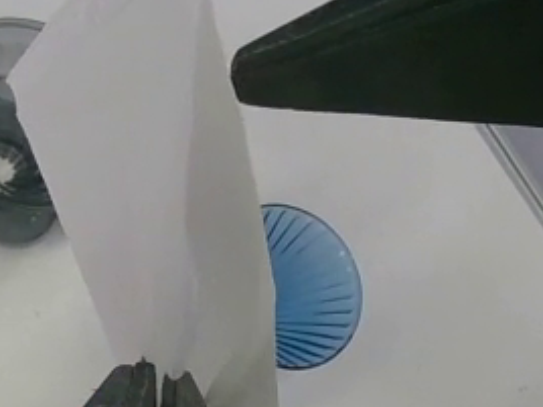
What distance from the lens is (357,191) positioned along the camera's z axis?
1.948ft

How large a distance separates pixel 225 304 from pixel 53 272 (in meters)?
0.33

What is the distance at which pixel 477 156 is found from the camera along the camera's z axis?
66.9 cm

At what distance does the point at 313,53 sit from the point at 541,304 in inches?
20.91

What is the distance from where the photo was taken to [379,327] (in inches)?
22.11

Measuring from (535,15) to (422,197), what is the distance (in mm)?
474

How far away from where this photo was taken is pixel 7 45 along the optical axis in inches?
16.44

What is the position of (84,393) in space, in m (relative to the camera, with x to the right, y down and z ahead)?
(-0.108, 0.109, 0.441)

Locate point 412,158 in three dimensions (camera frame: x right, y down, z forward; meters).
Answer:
(0.106, -0.033, 0.632)

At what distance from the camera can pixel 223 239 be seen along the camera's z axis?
0.489 ft

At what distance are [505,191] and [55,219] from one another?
377 millimetres

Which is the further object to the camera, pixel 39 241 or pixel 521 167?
pixel 521 167

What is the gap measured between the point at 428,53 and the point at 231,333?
0.227ft

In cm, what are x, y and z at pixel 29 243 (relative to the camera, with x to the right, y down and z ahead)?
(-14.3, 2.4, 45.6)

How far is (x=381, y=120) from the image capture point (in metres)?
0.63

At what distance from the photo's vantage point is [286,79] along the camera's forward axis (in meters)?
0.18

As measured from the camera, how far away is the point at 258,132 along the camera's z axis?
0.57 metres

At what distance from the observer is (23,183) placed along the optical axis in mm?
461
